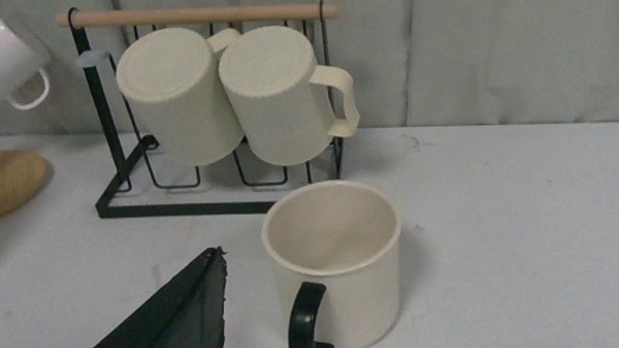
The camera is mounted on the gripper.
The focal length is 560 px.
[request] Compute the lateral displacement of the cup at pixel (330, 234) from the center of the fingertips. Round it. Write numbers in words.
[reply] left five centimetres
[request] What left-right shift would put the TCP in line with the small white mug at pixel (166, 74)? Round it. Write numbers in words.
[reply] left eighteen centimetres
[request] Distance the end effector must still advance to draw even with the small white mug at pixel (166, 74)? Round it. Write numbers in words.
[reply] thirty-one centimetres
